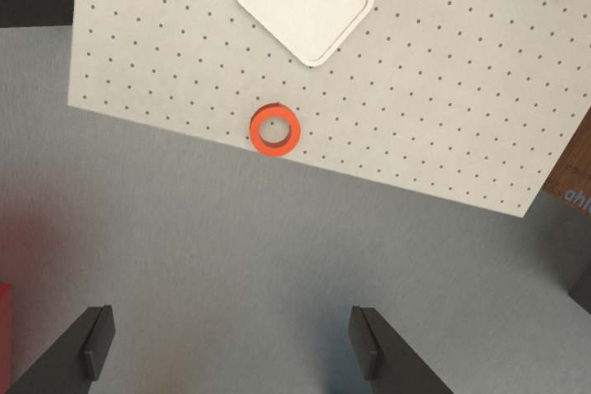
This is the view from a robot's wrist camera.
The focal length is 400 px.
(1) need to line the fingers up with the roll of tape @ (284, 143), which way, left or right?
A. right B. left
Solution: A. right
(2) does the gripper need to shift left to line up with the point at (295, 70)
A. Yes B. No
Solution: B. No
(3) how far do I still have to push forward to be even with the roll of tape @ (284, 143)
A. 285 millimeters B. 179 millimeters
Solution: A. 285 millimeters
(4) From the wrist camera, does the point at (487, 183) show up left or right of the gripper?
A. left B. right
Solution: B. right
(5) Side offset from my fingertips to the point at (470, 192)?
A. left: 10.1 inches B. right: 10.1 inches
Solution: B. right: 10.1 inches
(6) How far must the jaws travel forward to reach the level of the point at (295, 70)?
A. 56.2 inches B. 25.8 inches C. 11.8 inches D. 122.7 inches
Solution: C. 11.8 inches
